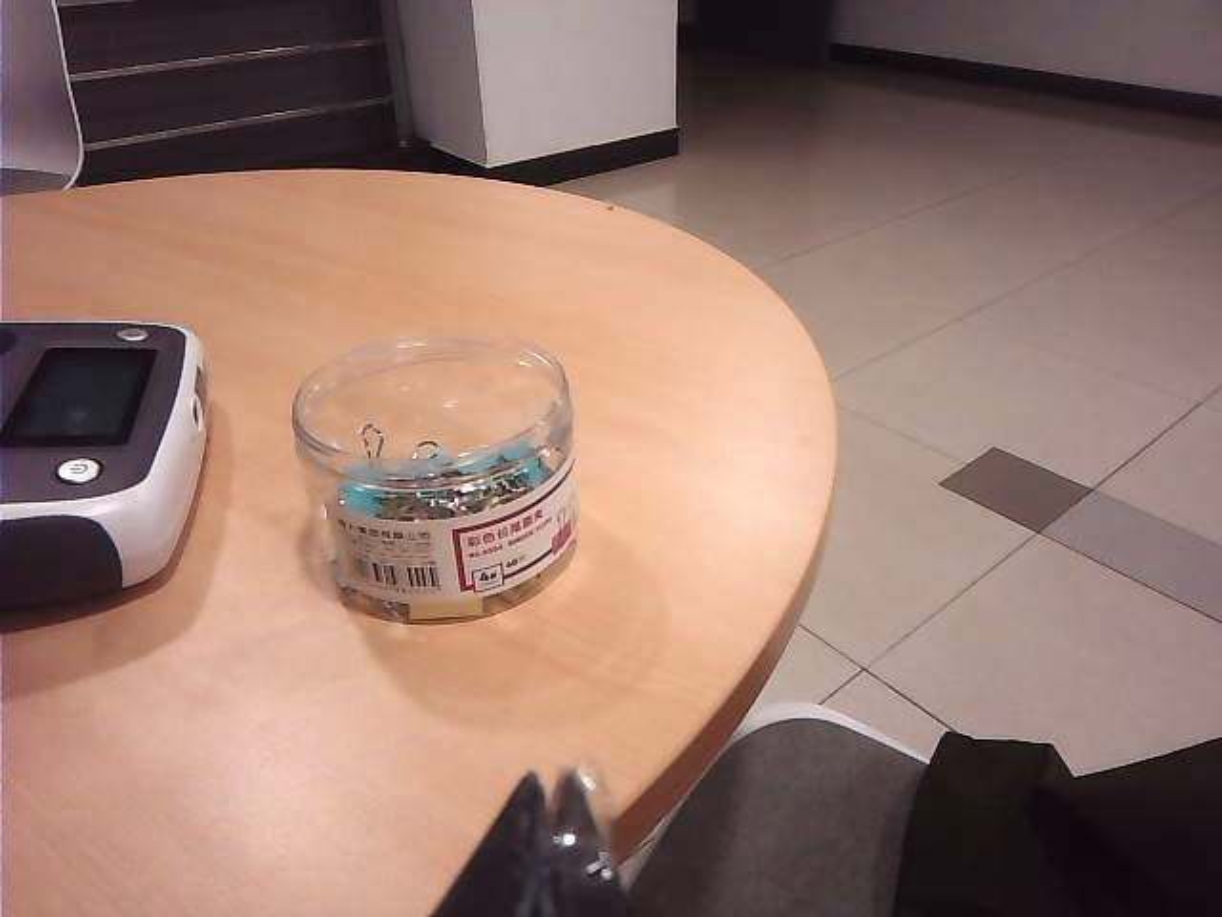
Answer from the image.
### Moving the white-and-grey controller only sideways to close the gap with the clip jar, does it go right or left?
right

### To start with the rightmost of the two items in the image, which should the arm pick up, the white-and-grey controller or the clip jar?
the clip jar

